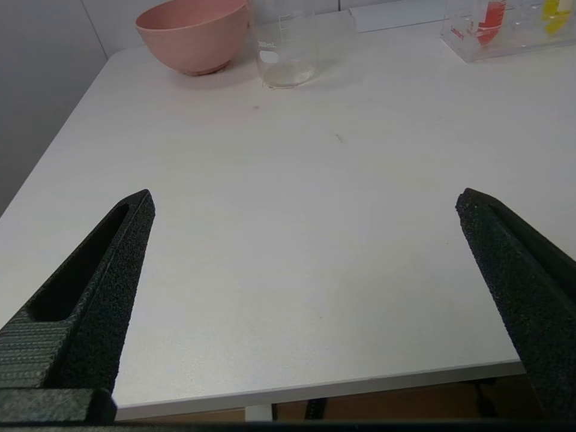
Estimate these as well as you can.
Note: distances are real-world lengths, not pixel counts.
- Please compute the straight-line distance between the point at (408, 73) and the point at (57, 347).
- 43.8 cm
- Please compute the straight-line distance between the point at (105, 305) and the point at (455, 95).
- 39.1 cm
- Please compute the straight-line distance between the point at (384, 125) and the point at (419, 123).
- 3.2 cm
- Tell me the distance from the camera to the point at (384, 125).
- 36.7 cm
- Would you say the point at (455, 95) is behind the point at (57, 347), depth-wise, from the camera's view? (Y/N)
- Y
